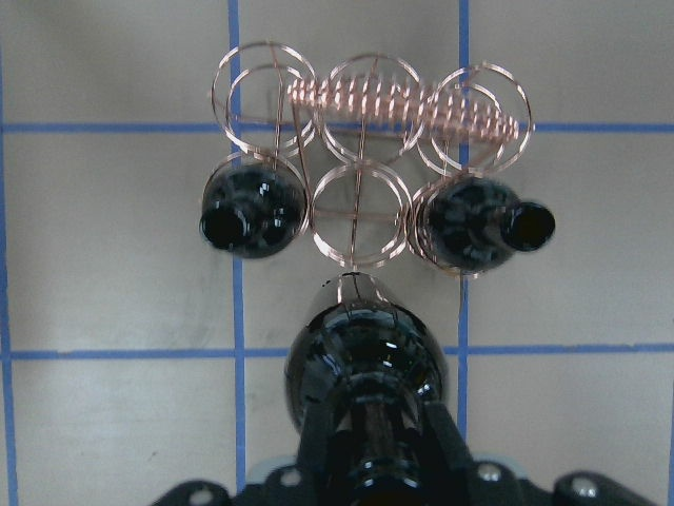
Is the spot at (398,455) nearer to the camera than the spot at (353,233), or the other way round?
The spot at (398,455).
Distance from the spot at (353,233) to the spot at (575,417)?
318 mm.
Find the real distance, not the image one, between the spot at (133,85) and the spot at (371,148).
253 mm.
Need depth of the spot at (575,417) from the camera.
538 mm.
What distance separates the spot at (133,85) from the camera?
503 mm.
How far does the camera sit from the spot at (526,339)?
531 mm.
